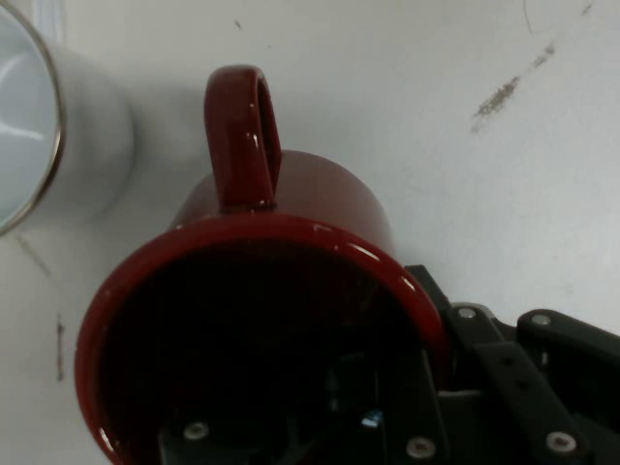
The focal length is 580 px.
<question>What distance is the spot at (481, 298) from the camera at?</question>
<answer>257 mm</answer>
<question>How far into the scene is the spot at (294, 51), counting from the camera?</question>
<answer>250 mm</answer>
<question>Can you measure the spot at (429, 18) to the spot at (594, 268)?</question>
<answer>127 mm</answer>
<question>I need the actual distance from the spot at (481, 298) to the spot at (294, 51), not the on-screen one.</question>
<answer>134 mm</answer>
